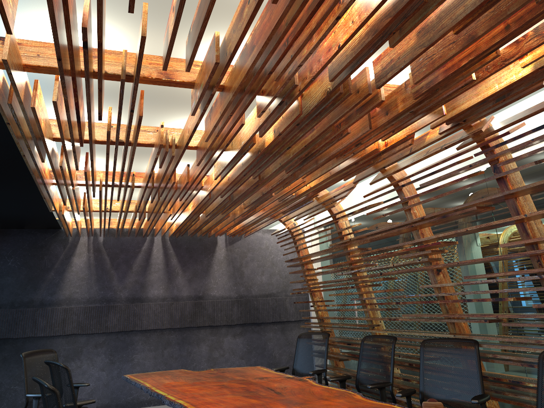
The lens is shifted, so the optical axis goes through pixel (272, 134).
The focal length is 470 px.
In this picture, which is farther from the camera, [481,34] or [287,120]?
[287,120]

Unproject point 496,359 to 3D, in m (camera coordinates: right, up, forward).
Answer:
(1.99, -2.00, 4.12)

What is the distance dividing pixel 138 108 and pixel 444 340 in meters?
3.56

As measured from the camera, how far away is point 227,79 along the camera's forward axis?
327 cm

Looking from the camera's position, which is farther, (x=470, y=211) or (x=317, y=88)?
(x=470, y=211)

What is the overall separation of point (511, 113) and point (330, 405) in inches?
141

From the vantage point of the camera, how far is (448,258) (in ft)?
20.1

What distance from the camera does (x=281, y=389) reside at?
4.61 metres

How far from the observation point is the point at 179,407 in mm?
4049

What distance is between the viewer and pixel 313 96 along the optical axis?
336 centimetres

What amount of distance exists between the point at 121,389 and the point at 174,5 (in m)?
7.74

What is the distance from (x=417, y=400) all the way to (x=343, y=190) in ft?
8.70

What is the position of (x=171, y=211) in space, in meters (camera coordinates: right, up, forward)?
(-1.47, -1.12, 6.79)

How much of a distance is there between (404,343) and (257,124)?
11.6ft

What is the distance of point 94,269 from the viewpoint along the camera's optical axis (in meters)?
8.38

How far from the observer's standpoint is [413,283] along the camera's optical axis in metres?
6.77

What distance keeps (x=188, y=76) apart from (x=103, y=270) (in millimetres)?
6388

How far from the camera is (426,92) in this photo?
323 centimetres

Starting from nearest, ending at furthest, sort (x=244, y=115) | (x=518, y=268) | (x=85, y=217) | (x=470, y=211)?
(x=244, y=115), (x=470, y=211), (x=518, y=268), (x=85, y=217)

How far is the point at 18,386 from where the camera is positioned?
744cm

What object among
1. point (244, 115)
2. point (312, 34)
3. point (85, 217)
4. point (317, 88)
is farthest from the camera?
point (85, 217)

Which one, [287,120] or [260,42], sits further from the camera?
[287,120]

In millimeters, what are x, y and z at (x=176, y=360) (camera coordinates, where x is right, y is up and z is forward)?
(-1700, -4036, 8307)
